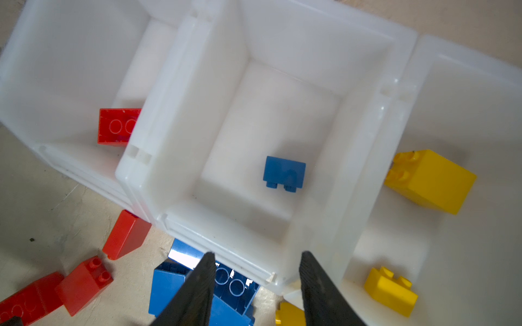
(1) Hey, quick one: is the yellow brick at (289, 315) or the blue brick at (283, 171) farther from the gripper's fingertips?
Solution: The yellow brick
(2) left or right: the yellow block at (390, 291) position relative to gripper in the image?
Solution: Right
(3) In the image, should the blue brick at (283, 171) move up or down to reach the yellow block at (390, 291)?
Solution: Down
